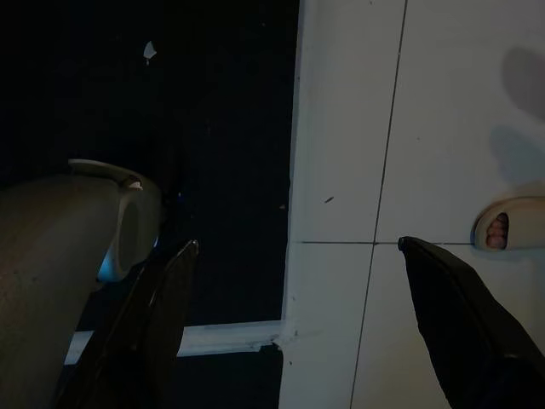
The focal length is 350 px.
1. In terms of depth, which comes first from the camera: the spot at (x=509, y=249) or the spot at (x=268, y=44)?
The spot at (x=268, y=44) is the nearer one.
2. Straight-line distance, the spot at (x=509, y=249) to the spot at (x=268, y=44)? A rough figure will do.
Somewhere around 64 cm.
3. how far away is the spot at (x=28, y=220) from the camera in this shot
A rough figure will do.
The spot at (x=28, y=220) sits about 15 cm away.
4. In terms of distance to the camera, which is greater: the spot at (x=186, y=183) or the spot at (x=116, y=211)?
The spot at (x=186, y=183) is further away.
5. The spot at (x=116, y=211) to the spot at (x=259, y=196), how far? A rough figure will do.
It's about 40 cm.
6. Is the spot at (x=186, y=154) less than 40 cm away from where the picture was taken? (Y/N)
N
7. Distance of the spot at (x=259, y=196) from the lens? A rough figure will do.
It's about 62 cm away.
